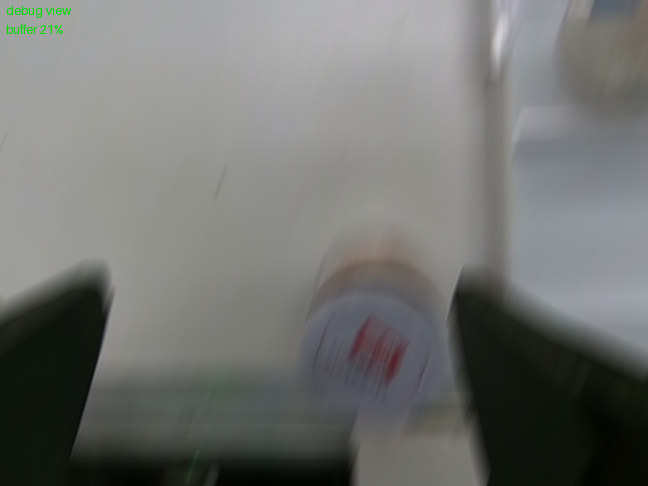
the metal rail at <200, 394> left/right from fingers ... 0.055 m left
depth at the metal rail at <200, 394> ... 0.381 m
